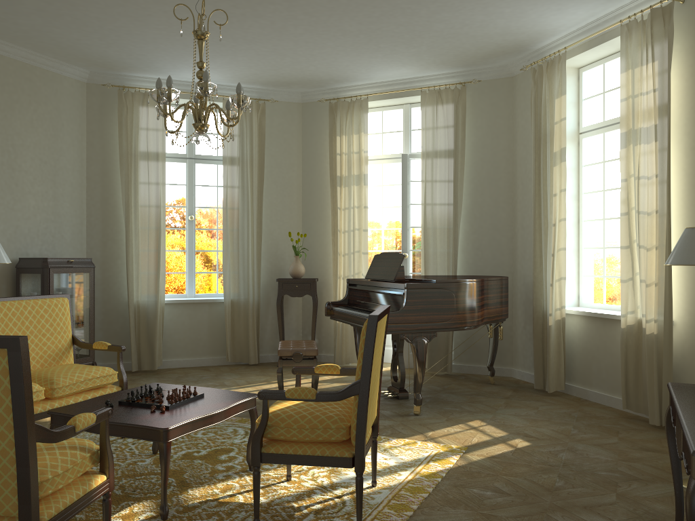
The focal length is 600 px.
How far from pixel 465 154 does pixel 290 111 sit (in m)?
2.47

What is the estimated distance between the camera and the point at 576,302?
6.39 meters

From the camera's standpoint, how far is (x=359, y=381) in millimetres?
2960

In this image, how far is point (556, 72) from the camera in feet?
19.8

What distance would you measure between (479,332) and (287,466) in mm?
4005

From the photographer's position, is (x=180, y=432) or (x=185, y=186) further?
(x=185, y=186)

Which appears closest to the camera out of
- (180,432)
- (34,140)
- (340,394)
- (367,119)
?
(340,394)

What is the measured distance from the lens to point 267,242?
800cm

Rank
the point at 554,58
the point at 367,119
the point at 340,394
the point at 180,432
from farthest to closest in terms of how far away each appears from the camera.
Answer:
the point at 367,119 → the point at 554,58 → the point at 180,432 → the point at 340,394

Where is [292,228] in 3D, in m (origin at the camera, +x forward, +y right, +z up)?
(8.12, -0.75, 0.43)

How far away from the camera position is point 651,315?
4.90 meters

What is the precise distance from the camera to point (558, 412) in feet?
17.5

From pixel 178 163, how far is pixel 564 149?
4.79 metres

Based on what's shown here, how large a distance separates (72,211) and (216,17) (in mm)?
3005

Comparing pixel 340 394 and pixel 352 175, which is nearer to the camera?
pixel 340 394

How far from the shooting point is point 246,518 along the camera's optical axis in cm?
314

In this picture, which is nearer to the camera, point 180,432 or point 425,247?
point 180,432

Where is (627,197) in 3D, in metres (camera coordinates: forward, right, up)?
(5.19, 2.41, 0.55)

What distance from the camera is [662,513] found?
3.22 m

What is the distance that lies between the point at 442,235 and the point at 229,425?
138 inches

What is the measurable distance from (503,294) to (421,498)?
3147mm

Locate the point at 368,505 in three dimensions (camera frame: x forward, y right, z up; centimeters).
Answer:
(331, 12, -135)

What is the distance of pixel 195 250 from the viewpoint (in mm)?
7967
